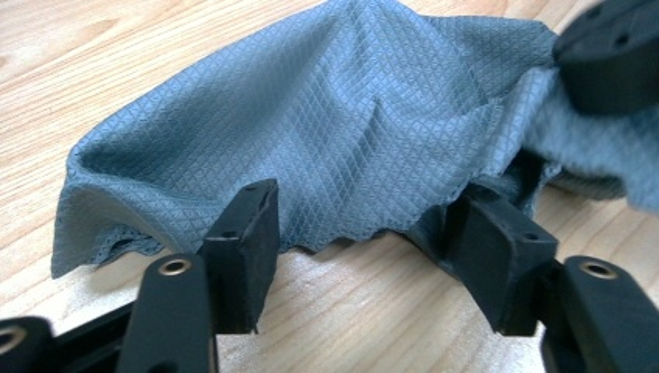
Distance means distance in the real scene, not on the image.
The distance from pixel (x=275, y=213) to pixel (x=552, y=81) is seven centimetres.
The range from the camera to pixel (x=552, y=81) is eight centimetres.
Pixel (x=201, y=173) has a depth from the camera of ten centimetres.
The additional distance from the camera to pixel (x=504, y=47), beyond pixel (x=546, y=118), is three centimetres.
